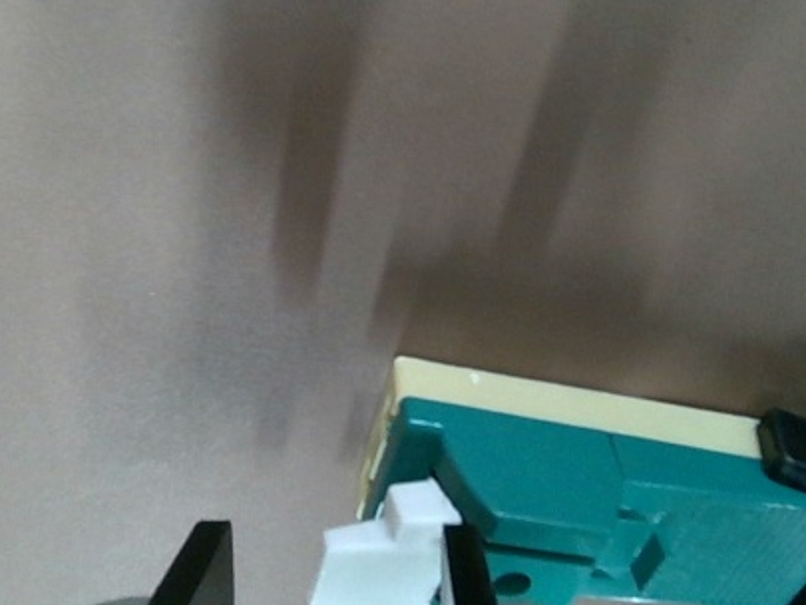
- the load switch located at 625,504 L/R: Right
